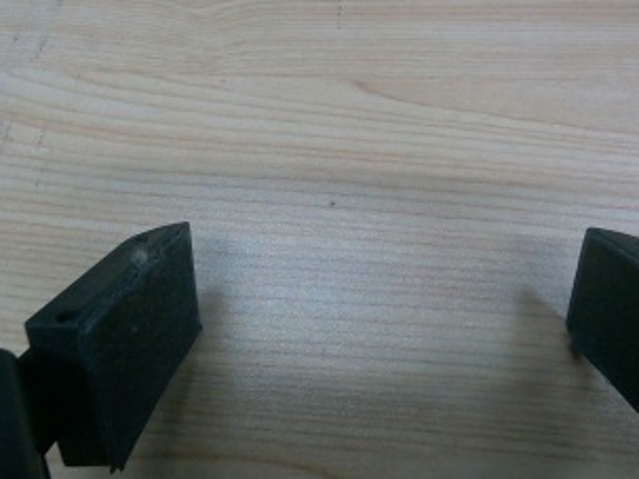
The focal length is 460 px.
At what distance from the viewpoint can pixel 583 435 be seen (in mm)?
92

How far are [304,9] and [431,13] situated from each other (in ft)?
0.13

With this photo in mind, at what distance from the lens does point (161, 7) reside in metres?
0.15

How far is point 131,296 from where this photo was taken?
7.2cm

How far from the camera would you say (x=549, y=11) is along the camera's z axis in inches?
5.56

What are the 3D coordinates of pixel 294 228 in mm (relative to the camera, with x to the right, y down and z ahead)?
(-6, -3, 115)

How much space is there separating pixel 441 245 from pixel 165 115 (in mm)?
86

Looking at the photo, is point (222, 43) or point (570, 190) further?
point (222, 43)

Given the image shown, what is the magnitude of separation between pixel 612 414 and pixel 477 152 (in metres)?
0.07

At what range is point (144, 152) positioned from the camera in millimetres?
129

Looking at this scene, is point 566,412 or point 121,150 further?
point 121,150

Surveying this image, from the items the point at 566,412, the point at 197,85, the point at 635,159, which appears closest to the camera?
the point at 566,412

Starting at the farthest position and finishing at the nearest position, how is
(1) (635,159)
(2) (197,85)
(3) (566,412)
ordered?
(2) (197,85), (1) (635,159), (3) (566,412)

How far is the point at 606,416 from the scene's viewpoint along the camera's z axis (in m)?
0.09

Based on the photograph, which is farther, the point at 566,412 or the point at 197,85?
the point at 197,85

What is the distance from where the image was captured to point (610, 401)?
9.5cm

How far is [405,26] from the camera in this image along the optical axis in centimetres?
14.1

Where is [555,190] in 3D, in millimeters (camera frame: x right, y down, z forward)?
(60, -12, 113)

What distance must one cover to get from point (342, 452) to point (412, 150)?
76mm

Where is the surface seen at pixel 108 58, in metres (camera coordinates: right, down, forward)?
(-0.066, -0.057, 0.145)

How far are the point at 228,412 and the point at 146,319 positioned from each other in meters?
0.04

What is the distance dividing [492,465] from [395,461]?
0.064 feet

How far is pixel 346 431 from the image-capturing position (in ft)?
0.32
